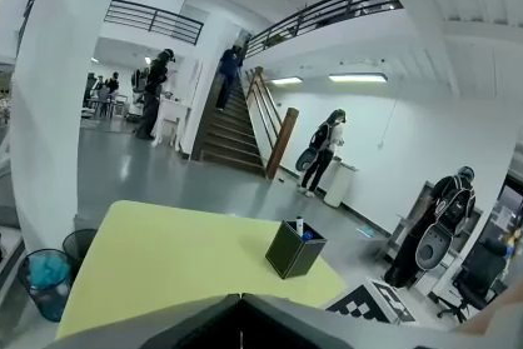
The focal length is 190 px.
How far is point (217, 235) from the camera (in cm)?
50.6
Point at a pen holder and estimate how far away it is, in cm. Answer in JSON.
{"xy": [294, 250], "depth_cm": 40.7}
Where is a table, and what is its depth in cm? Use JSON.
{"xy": [168, 253], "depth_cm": 38.4}
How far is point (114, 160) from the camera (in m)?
1.804
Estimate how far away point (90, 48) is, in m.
0.545
